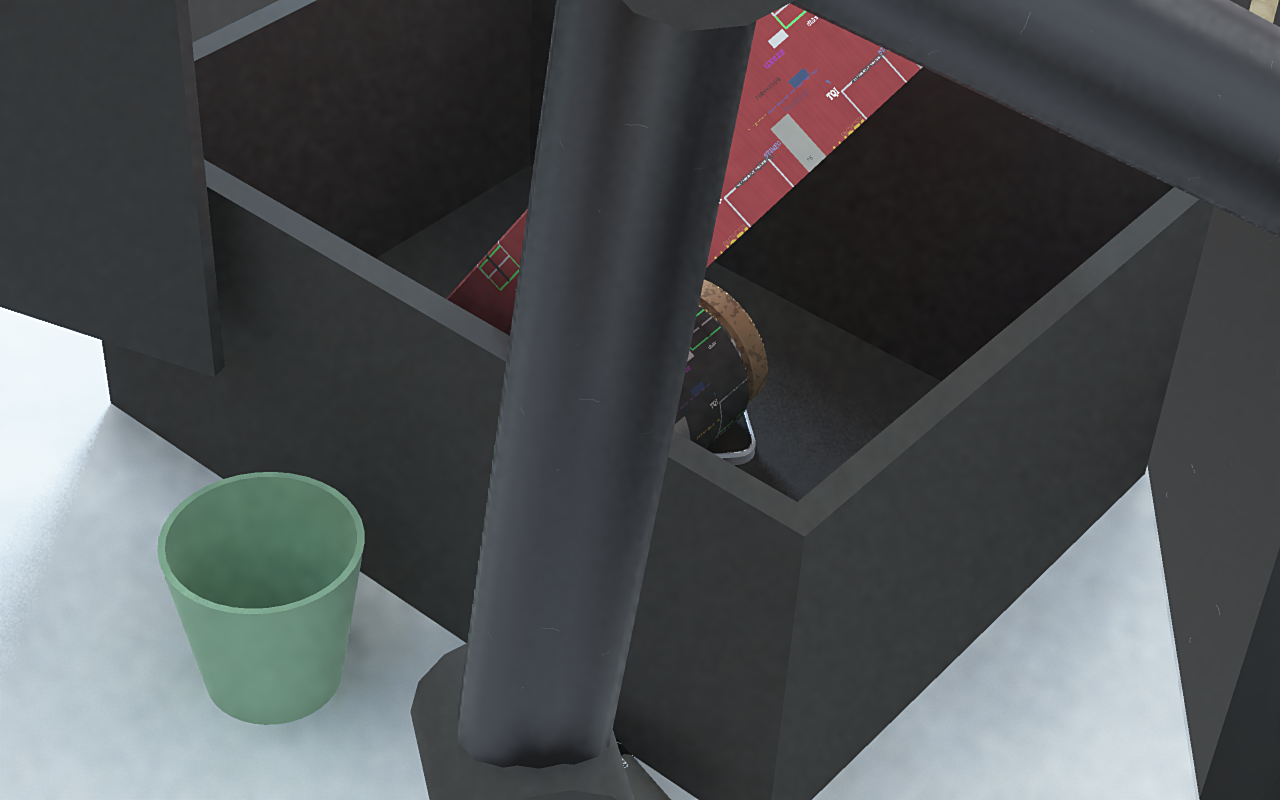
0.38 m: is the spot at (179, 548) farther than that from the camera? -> Yes.
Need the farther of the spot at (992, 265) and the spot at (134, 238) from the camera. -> The spot at (992, 265).
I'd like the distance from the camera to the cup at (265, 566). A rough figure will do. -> 0.94 m.
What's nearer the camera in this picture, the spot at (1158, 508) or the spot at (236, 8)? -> The spot at (1158, 508).
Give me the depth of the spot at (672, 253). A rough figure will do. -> 0.52 m.
